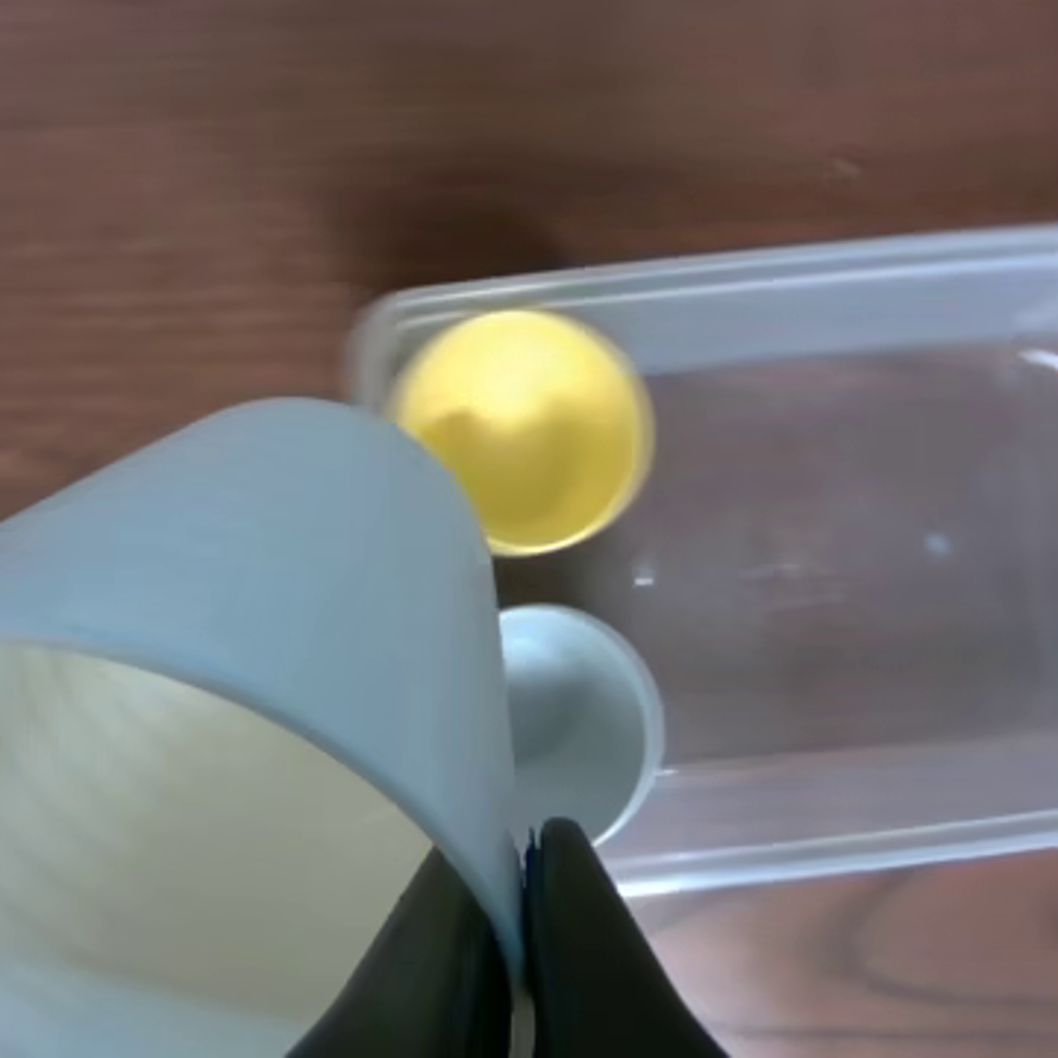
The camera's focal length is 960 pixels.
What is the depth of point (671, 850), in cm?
28.0
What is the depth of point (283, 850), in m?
0.136
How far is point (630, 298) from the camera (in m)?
0.298
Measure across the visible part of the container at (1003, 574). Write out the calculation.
Real size ≈ 18.5 cm
Edge pixels: (856, 246), (928, 859)
Size in pixels = √((928 - 856)² + (859 - 246)²) = 617 px
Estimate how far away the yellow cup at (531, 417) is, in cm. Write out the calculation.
Real size ≈ 7.5 cm
Edge pixels: (462, 325), (608, 520)
Size in pixels = √((608 - 462)² + (520 - 325)²) = 244 px
Depth = focal length × real size / size in pixels = 960 × 7.5 / 244 = 29.5 cm
